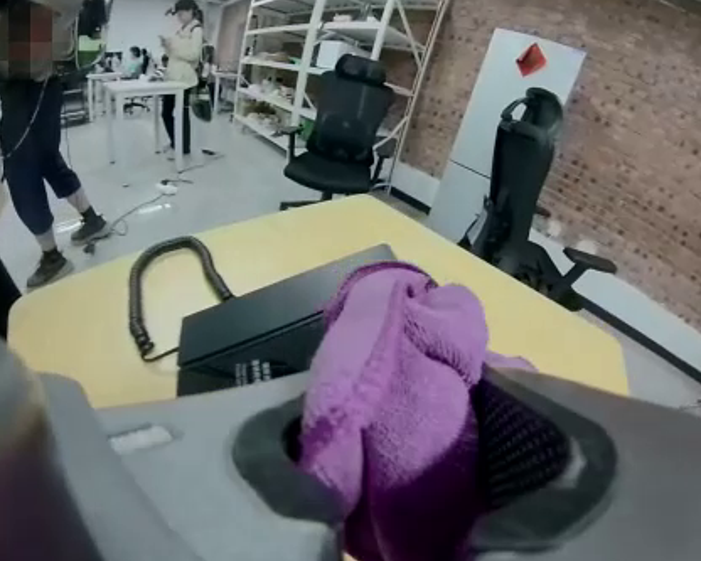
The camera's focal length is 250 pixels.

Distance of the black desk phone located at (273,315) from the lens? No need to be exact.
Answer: About 194 millimetres.
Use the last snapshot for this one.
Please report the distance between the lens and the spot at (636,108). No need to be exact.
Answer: About 688 millimetres.
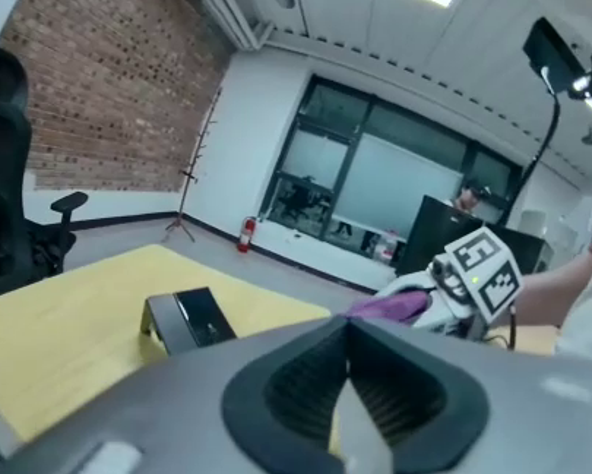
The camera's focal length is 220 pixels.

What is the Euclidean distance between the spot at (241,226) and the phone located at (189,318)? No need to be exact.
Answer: About 2607 millimetres.
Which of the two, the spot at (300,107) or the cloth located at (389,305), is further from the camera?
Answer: The spot at (300,107).
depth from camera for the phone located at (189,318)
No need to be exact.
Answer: About 335 millimetres.
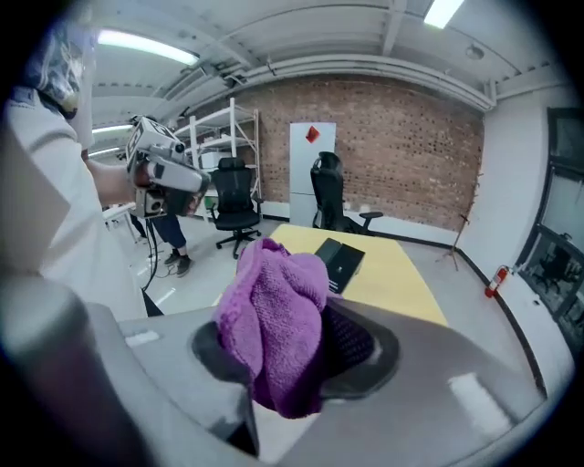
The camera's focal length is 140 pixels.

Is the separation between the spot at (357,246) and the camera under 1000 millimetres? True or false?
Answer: True.
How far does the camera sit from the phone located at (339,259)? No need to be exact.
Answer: About 335 millimetres.
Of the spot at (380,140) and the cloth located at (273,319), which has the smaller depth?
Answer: The cloth located at (273,319).
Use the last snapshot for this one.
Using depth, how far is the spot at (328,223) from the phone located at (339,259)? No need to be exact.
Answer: About 899 millimetres.
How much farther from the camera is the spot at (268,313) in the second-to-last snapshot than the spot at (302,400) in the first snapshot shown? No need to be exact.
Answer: 475 millimetres.
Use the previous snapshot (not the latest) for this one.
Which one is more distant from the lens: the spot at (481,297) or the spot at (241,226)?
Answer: The spot at (241,226).
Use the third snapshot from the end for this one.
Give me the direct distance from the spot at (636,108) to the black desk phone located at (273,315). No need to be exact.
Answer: About 2093 millimetres.
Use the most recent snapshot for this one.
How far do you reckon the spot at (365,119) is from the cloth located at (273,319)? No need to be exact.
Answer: About 2339 millimetres.
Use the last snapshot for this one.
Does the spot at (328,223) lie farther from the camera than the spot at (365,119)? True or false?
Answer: False.
